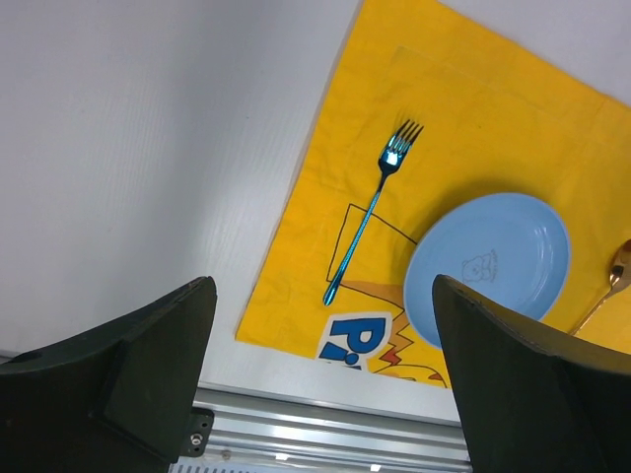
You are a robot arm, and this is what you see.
Q1. I need to line up with the shiny blue fork at x=390, y=160. How far sideways (millimetres)? Use signs: + is right.
A1. 67

Q2. Do I correct left or right to get aligned with the blue plate at x=503, y=243?
A2. right

Q3. how much left or right till im lined up with the cloth at x=514, y=125
Report lengths in millimetres. Use signs: + is right.
A3. 194

Q4. After going 380 millimeters forward, am I still short of the cloth at x=514, y=125?
A4. no

